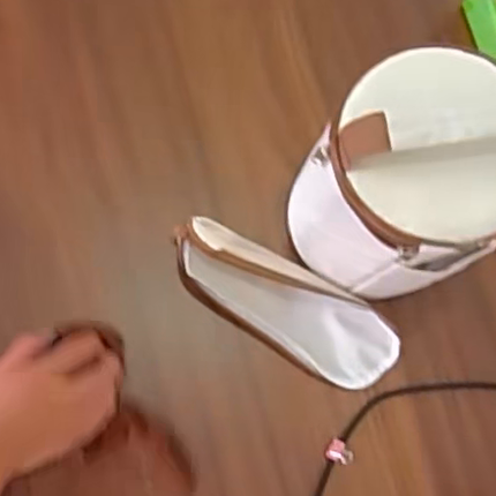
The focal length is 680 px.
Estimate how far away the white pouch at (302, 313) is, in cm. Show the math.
Endpoints: (175, 242), (396, 363)
True size ≈ 21.1 cm
Size in the image = √((396 - 175)² + (363 - 242)²) = 252 px
Depth = focal length × true size / size in the image = 680 × 21.1 / 252 = 56.9 cm
